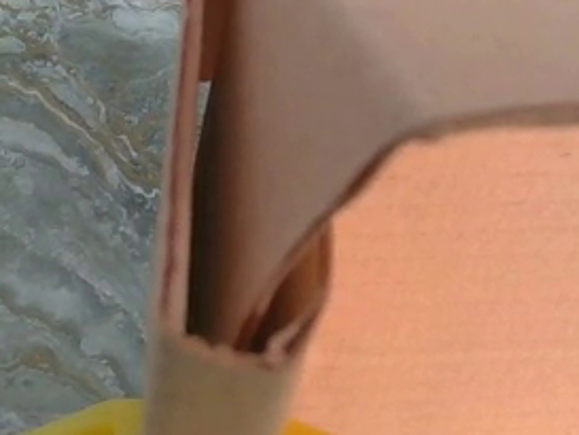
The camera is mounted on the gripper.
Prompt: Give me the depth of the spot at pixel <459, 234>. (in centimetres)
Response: 11.4 cm.

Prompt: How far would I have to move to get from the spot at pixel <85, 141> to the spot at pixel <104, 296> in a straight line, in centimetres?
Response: 5.6 cm.

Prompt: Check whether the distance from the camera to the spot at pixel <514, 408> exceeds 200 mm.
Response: No.

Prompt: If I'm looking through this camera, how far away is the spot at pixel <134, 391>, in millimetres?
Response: 233 mm.

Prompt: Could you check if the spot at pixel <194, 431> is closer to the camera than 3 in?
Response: Yes.

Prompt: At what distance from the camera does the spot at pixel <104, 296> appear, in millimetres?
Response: 244 mm.

